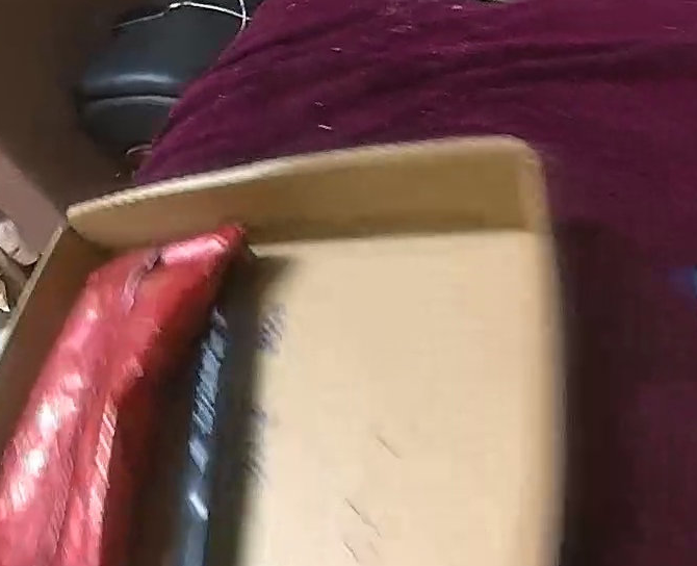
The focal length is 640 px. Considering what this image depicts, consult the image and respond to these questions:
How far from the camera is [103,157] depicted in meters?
1.312

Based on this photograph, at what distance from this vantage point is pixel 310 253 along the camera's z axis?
255 millimetres

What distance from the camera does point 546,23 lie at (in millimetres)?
315

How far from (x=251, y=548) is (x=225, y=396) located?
2.18 inches

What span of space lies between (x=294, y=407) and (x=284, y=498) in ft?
0.107

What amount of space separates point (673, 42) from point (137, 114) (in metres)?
1.100

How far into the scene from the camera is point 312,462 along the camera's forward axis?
0.195 m

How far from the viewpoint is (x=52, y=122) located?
118.6 cm

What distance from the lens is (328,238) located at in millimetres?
257

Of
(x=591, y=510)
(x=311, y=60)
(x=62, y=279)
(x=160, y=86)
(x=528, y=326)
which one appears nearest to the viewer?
(x=591, y=510)

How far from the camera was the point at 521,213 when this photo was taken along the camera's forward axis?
8.88 inches

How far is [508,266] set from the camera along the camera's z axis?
0.222 m

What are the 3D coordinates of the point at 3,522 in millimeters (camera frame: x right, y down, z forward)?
(-122, 83, 191)

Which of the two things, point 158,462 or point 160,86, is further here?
point 160,86

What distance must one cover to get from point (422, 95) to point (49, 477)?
0.792 ft

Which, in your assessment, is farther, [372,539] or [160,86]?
[160,86]

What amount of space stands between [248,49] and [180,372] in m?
0.266

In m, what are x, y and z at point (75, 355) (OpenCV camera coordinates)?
(-0.101, 0.025, 0.221)

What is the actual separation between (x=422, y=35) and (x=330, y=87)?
0.064m

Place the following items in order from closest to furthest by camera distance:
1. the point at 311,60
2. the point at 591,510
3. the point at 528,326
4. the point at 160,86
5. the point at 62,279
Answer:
the point at 591,510, the point at 528,326, the point at 62,279, the point at 311,60, the point at 160,86

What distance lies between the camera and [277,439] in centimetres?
20.4

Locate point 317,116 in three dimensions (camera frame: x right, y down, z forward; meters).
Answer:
(-0.013, -0.087, 0.327)

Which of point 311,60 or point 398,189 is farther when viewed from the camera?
point 311,60
